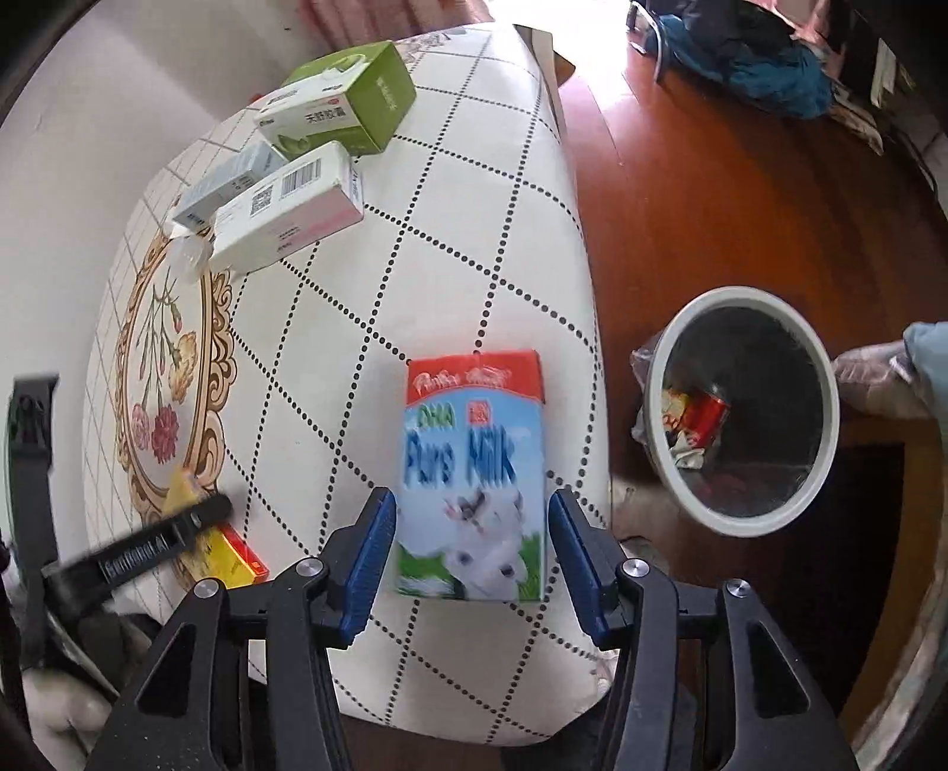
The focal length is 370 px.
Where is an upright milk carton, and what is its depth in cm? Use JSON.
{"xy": [474, 474], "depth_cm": 11.0}
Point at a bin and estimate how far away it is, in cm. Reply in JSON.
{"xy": [746, 528], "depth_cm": 25.9}
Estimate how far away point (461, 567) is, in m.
0.103
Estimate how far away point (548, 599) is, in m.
0.140
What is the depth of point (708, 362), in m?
0.415
